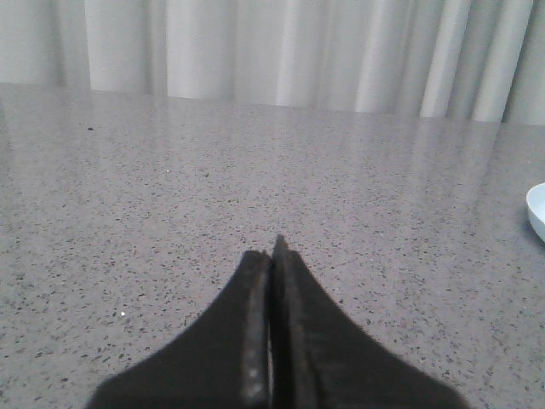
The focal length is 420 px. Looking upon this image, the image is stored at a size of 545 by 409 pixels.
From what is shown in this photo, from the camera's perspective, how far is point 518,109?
711 mm

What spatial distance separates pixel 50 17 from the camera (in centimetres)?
66.7

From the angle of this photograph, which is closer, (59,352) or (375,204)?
(59,352)

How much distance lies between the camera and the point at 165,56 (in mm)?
685

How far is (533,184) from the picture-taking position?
0.440 m

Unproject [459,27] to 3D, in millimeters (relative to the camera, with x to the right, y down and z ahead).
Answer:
(283, -240, 641)

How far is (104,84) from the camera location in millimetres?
686

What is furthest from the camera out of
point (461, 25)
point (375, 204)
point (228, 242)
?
point (461, 25)

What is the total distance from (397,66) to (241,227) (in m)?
0.487

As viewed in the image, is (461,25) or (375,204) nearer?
(375,204)

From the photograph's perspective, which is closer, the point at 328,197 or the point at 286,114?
the point at 328,197

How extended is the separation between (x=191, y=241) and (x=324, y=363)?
23.4cm

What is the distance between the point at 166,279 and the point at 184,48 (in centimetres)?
49.9

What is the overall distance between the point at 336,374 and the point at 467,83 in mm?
727

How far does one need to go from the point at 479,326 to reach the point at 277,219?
15.5 cm

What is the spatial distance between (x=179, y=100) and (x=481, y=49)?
492 millimetres

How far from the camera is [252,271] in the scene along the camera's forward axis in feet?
0.342

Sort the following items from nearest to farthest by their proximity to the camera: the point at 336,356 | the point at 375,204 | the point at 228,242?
the point at 336,356, the point at 228,242, the point at 375,204

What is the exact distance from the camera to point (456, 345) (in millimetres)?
218

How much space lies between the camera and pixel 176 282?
249mm

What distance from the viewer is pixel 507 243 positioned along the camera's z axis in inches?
12.57

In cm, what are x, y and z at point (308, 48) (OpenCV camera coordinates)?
(5.7, -21.8, 66.9)

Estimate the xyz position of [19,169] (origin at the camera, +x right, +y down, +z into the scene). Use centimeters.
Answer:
(-23.1, -1.5, 38.3)
